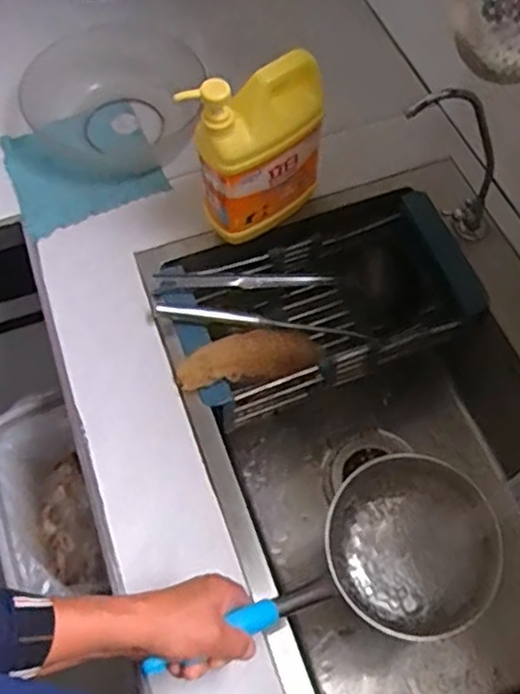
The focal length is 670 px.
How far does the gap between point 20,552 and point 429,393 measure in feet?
1.880

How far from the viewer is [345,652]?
0.803m

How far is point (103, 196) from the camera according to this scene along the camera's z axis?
88.9cm

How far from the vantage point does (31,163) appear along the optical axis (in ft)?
2.981

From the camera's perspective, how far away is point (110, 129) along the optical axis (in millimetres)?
944

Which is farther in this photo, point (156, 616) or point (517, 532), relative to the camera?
point (517, 532)

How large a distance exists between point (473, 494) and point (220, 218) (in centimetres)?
41.2

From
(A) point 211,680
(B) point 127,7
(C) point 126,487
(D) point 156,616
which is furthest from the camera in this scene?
(B) point 127,7

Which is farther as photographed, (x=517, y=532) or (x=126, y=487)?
(x=517, y=532)

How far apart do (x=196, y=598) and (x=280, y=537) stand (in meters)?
0.340

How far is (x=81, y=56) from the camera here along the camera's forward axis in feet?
3.234

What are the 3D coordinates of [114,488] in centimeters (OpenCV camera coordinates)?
(-14.8, 14.5, 70.9)

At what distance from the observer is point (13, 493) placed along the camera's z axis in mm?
921

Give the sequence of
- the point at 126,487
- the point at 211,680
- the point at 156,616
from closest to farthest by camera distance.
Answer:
the point at 156,616 < the point at 211,680 < the point at 126,487

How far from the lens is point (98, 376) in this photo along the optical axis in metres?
0.752

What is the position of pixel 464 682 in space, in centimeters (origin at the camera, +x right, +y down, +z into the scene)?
(23.9, 38.9, 78.5)

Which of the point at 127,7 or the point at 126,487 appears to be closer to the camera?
the point at 126,487

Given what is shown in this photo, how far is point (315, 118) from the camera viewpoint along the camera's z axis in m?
0.721

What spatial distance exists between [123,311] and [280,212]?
225 millimetres

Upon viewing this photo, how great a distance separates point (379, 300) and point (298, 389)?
0.166 metres

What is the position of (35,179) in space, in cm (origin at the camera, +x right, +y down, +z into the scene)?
(-29.4, -22.2, 90.0)

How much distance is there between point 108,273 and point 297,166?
0.861 ft

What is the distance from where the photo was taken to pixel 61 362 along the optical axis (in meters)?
0.757
